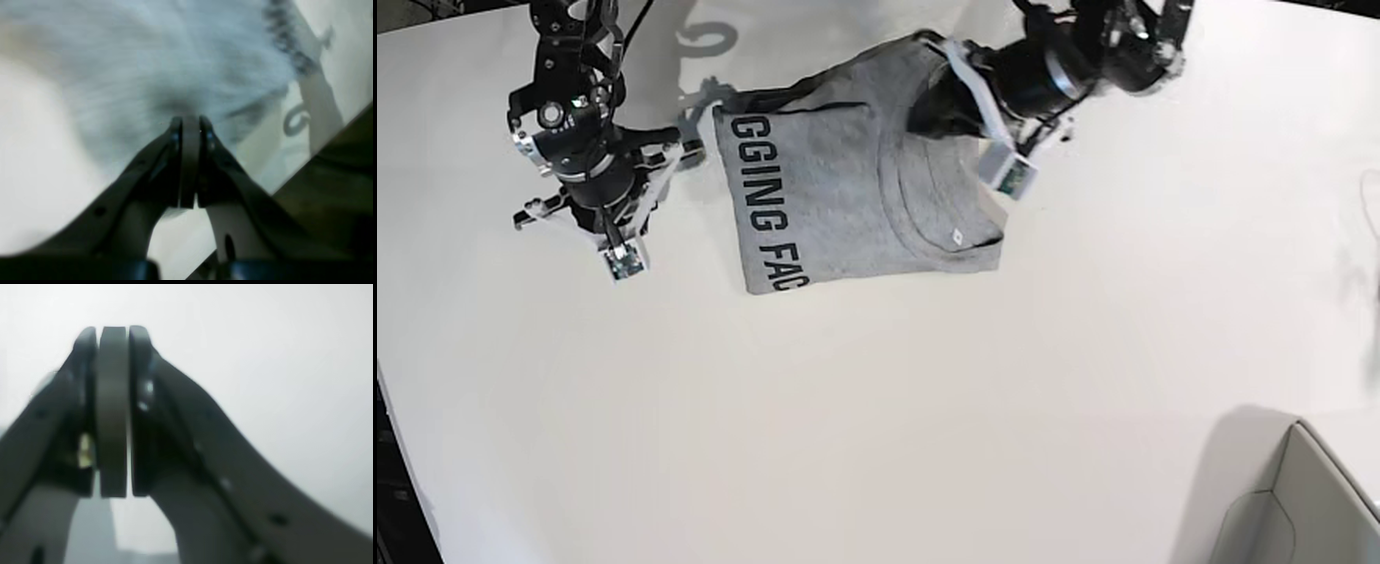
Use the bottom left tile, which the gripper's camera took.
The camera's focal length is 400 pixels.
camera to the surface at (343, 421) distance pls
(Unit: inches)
8.6

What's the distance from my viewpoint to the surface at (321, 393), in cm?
20.9

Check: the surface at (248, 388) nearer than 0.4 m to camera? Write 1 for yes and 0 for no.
1

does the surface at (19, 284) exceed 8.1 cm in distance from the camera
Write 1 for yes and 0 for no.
1

